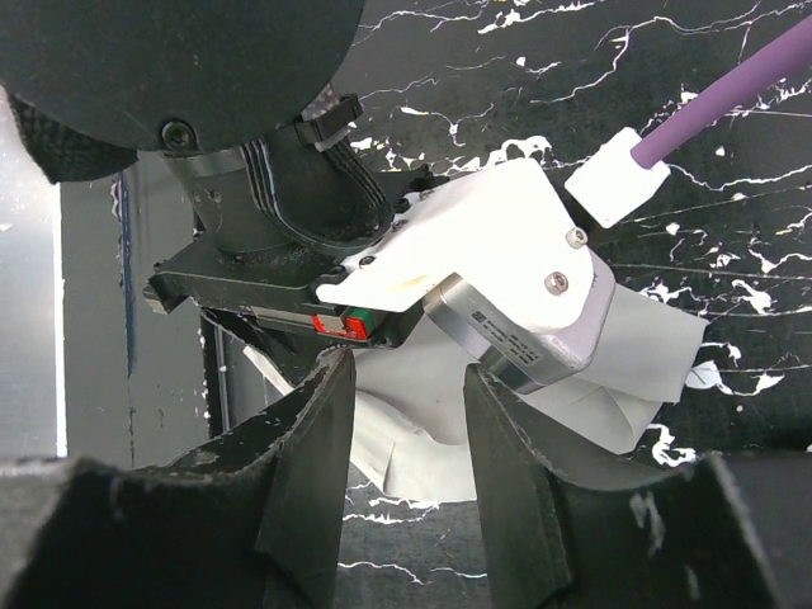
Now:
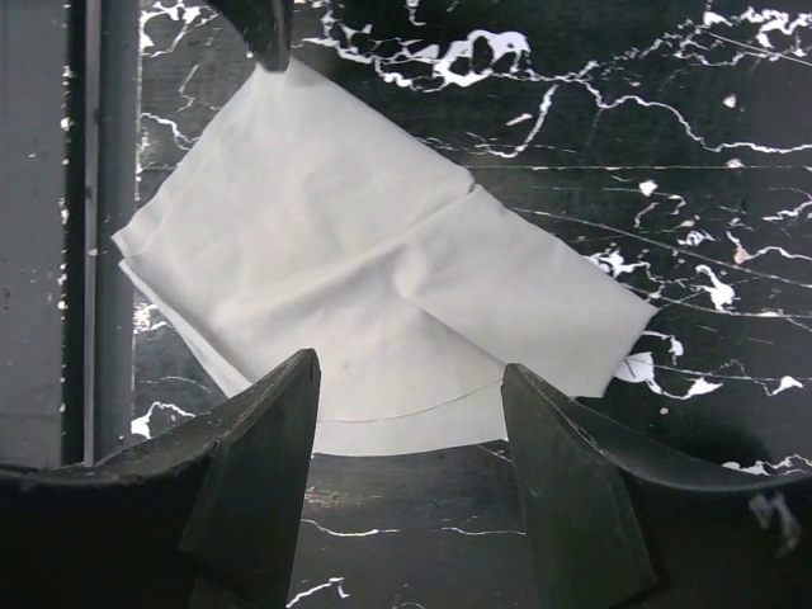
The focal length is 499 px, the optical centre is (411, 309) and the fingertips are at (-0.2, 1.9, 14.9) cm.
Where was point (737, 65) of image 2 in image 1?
[717, 125]
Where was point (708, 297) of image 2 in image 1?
[749, 305]
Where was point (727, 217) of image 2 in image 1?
[746, 238]
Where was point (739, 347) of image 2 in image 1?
[788, 341]
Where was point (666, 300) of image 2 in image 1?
[714, 314]
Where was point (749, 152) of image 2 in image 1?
[748, 186]
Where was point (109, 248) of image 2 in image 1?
[236, 361]
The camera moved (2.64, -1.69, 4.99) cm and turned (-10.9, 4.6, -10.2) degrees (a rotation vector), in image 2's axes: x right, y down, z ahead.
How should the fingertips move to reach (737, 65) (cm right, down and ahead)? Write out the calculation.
Same point in image 1: (717, 125)
Lens distortion: small, but the point shifts too little to triangulate reliably
Depth ≈ 21.1 cm
Right of the camera ≈ 14.0 cm
Down from the camera ≈ -10.5 cm
Offset = (right, down, depth) - fingertips = (14.0, -10.5, 21.1) - (-0.2, 1.9, 14.9) = (14.2, -12.4, 6.2) cm
Between the fingers? no
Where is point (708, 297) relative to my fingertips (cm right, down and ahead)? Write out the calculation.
Same point in image 1: (749, 305)
Lens distortion: small
Without the rotation = (749, 305) rotated by (10.9, -4.6, 10.2) degrees = (700, 267)
Parallax in y = 267 - 297 = -30 px
Pixels from centre = 267 - 309 = -42 px
Depth = (focal length · move down - pixels from centre · move ahead) / parallax = (499 · (-1.69) - (-42) · 4.99) / (-30) = (-843.31 - (-209.58)) / (-30) = -633.73 / (-30) = 21.1 cm
Right of the camera = (x - centre x) · depth / focal length = (708 - 411) · 21.1 / 499 = 12.6 cm
Down from the camera = (y - centre y) · depth / focal length = (297 - 309) · 21.1 / 499 = -0.5 cm
Offset = (right, down, depth) - fingertips = (12.6, -0.5, 21.1) - (-0.2, 1.9, 14.9) = (12.8, -2.4, 6.2) cm
Between the fingers? no
